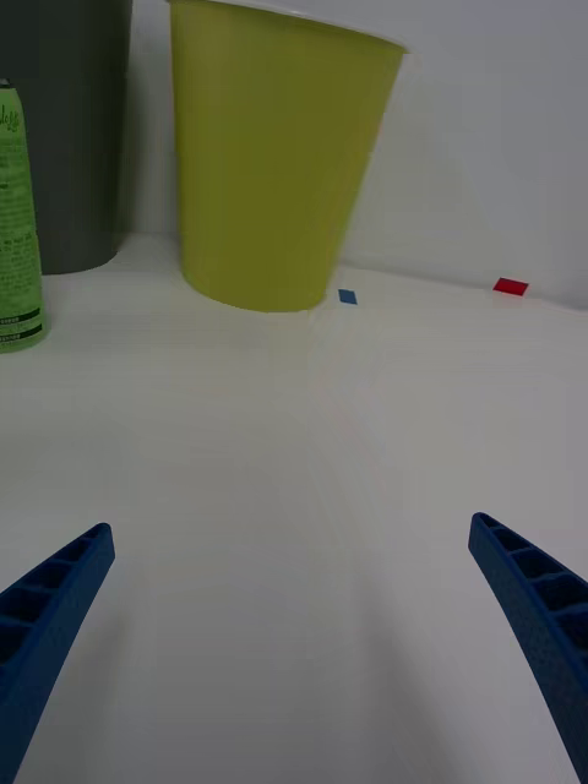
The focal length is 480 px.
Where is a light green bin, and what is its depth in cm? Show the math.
Pixel: (275, 142)
Opposite edges: (219, 300), (290, 16)
Size in the image = √((290 − 219)² + (300 − 16)²) = 293 px
Real size ≈ 22.8 cm
Distance = focal length × real size ÷ size in the image = 480 × 22.8 ÷ 293 = 37.4 cm
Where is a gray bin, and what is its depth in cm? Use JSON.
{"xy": [70, 75], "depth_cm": 36.5}
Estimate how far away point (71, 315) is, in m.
0.393
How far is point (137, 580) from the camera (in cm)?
21.1
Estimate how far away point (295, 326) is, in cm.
44.8
